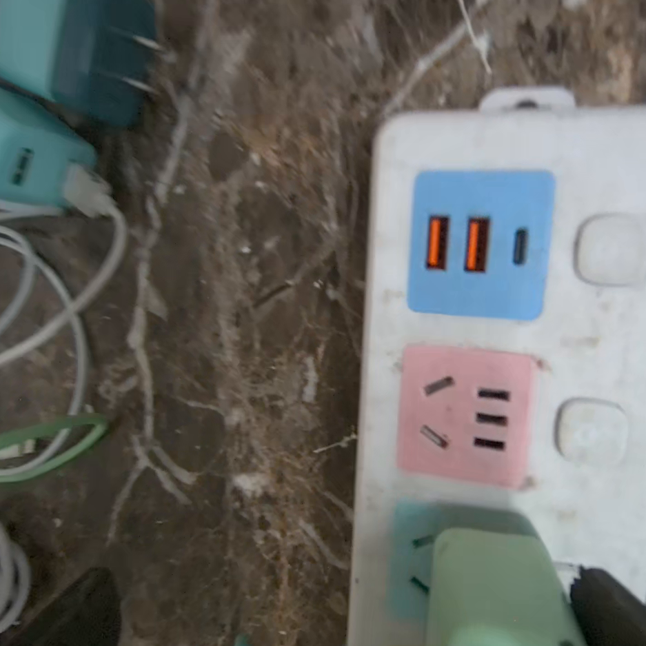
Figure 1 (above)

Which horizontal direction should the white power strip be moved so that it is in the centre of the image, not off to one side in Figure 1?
left
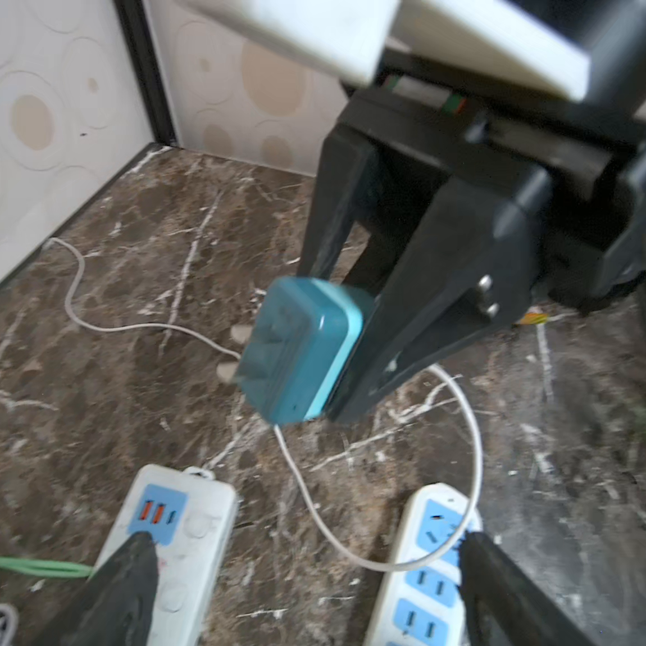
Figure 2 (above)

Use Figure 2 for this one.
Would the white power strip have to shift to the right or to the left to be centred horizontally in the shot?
right
